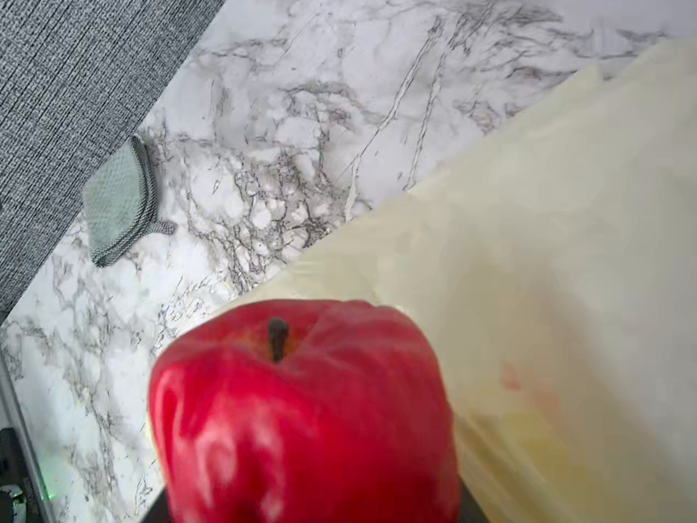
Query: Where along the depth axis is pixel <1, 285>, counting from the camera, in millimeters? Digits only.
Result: 525
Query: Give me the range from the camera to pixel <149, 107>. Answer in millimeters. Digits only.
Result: 556
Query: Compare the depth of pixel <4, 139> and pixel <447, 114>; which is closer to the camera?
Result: pixel <447, 114>
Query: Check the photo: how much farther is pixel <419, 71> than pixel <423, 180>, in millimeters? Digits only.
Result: 51
